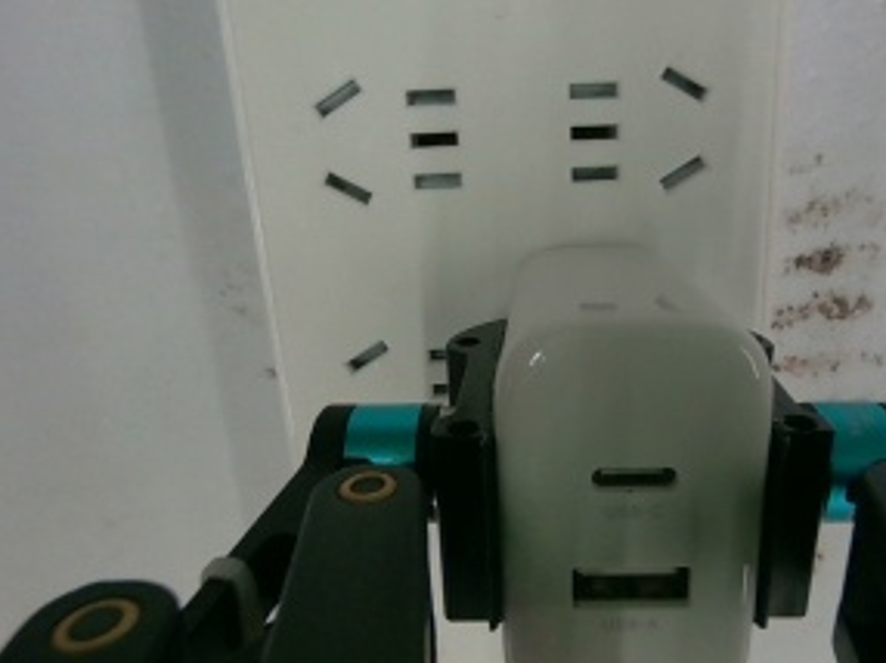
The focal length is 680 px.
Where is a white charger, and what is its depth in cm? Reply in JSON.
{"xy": [633, 463], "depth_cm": 7.6}
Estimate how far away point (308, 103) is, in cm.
10.4
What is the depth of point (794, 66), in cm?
13.2
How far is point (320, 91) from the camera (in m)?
0.103
